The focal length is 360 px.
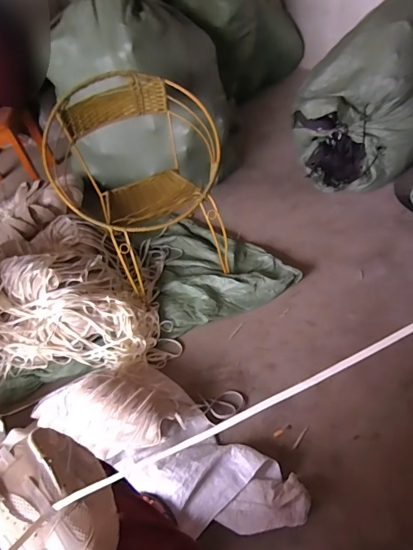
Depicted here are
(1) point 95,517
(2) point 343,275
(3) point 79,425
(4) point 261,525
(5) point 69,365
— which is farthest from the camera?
(2) point 343,275

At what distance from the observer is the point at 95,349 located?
112.8cm

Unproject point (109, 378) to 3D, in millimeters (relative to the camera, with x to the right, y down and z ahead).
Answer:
(-262, 282, 980)

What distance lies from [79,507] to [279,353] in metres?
0.81

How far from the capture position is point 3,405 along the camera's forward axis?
3.572ft

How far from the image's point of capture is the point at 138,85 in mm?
1175

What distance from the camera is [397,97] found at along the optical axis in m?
1.34

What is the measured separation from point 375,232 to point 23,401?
1369 mm

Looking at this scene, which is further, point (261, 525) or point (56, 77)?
point (56, 77)

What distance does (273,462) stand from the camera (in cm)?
86.9

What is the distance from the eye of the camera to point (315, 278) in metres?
1.28

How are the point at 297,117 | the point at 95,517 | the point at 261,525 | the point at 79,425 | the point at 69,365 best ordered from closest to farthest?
the point at 95,517 → the point at 261,525 → the point at 79,425 → the point at 69,365 → the point at 297,117

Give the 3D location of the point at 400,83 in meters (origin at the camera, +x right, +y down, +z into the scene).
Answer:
(0.696, -0.688, 1.304)

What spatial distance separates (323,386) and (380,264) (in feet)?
1.85

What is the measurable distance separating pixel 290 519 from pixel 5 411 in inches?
33.48

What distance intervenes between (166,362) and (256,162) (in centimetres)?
107.8

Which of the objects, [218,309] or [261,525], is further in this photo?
[218,309]

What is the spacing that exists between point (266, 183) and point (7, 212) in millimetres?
1096

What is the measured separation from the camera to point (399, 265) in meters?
1.27

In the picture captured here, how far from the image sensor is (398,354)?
103.7 centimetres

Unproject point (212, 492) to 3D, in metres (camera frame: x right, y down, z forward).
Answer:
(0.014, 0.520, 0.852)

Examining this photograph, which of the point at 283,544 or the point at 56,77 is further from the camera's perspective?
the point at 56,77

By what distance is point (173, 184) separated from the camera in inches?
49.93
